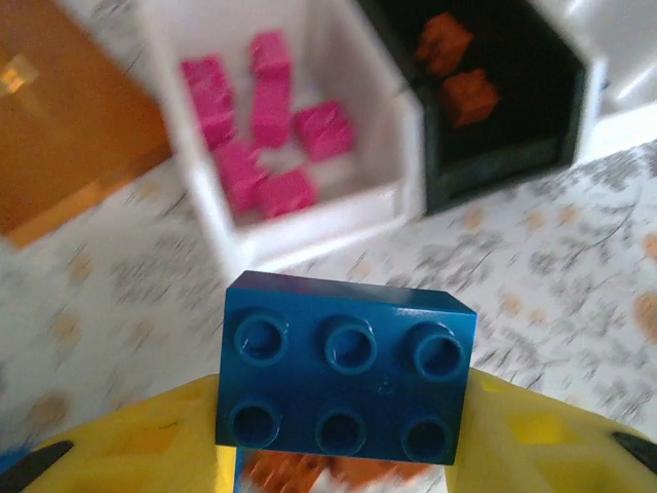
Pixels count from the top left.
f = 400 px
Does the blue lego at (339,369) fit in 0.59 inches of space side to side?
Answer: no
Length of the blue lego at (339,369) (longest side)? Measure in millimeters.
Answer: 48
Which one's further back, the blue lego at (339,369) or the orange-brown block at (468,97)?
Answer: orange-brown block
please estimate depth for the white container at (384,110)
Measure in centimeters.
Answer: 22.7
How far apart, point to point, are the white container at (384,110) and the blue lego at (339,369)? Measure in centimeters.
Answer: 18.5
